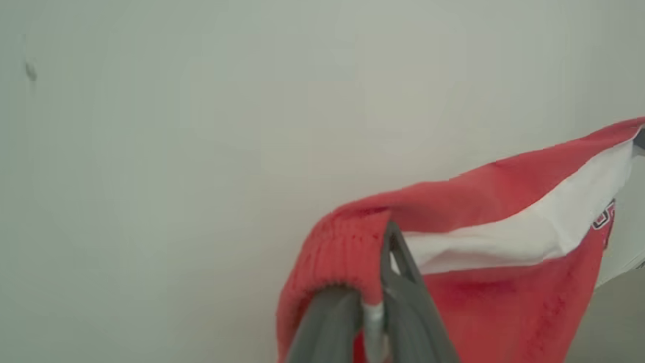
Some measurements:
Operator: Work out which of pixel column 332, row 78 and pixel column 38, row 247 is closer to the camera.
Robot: pixel column 38, row 247
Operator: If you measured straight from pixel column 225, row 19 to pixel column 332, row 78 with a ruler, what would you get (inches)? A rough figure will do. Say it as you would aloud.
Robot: three inches
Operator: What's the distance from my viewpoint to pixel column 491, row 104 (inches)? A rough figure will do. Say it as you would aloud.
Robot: sixteen inches
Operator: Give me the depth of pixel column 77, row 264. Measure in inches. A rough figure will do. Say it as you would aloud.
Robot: nine inches
